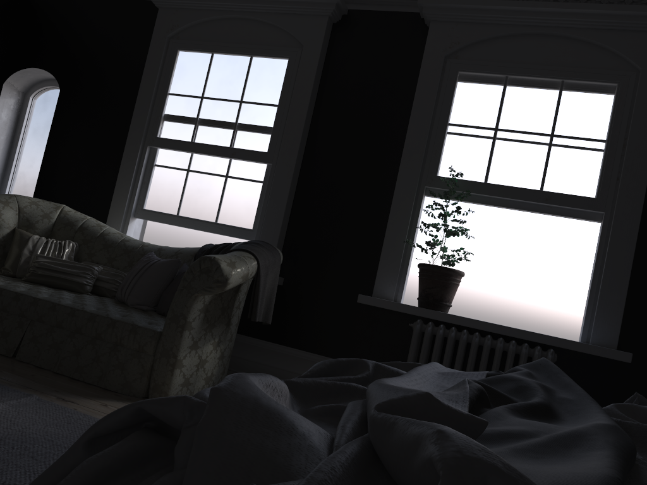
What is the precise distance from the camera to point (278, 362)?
4920 mm

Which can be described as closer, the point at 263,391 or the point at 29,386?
the point at 263,391

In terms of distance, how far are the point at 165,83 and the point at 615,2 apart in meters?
4.05

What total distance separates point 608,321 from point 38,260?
14.2 feet

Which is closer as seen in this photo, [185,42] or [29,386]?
[29,386]

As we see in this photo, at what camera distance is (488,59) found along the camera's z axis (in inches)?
182

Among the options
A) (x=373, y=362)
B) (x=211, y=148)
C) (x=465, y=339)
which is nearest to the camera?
(x=373, y=362)

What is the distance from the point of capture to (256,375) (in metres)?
0.88

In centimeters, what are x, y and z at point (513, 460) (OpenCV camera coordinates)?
(28, 31, 83)

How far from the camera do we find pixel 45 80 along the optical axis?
6588 millimetres

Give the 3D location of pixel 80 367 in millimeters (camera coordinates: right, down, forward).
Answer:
(-1529, 719, 3526)

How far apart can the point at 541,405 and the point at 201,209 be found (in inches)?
175

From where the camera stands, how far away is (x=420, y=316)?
4331 millimetres

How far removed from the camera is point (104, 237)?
192 inches

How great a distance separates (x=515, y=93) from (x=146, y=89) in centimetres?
349

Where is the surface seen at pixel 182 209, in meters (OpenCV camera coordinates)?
(-1.36, -0.42, 5.41)

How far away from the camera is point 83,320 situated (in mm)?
3620

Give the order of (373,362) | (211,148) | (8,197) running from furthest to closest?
(211,148) > (8,197) > (373,362)

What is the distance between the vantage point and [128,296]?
417cm

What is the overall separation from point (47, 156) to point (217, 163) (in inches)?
82.4

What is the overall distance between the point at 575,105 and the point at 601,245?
3.69 ft

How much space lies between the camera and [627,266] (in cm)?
408

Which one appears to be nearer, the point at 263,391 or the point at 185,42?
the point at 263,391
